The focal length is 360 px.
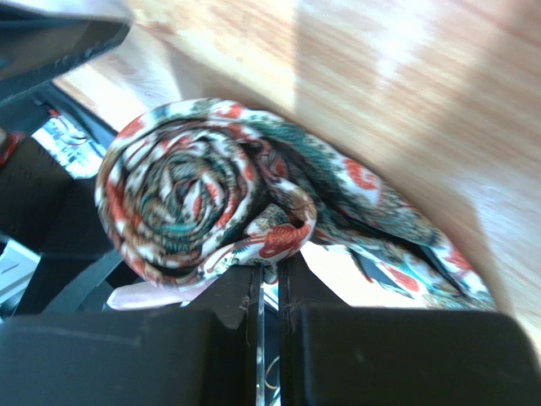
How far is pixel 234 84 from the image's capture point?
0.11 metres

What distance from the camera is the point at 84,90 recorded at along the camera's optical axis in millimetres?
290

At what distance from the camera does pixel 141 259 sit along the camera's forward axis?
0.12m

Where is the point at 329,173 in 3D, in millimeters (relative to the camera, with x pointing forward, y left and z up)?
(104, -17, 8)

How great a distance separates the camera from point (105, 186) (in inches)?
4.62

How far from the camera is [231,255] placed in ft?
0.35

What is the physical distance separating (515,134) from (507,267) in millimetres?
47

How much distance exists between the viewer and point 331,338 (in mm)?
32

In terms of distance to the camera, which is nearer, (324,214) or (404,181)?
(404,181)

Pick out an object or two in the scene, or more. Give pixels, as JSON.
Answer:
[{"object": "tie", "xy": [198, 190]}]

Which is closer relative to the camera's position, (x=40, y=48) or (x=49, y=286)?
(x=40, y=48)

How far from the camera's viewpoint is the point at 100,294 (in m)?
0.19

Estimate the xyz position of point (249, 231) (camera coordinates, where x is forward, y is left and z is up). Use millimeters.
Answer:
(110, 6, -9)

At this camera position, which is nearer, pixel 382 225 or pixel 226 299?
pixel 226 299

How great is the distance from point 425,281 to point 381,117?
58 mm

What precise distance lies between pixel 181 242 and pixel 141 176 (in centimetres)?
2.5

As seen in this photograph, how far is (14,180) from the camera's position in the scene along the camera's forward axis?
6.91 inches

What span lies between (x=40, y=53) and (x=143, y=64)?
4.5 cm
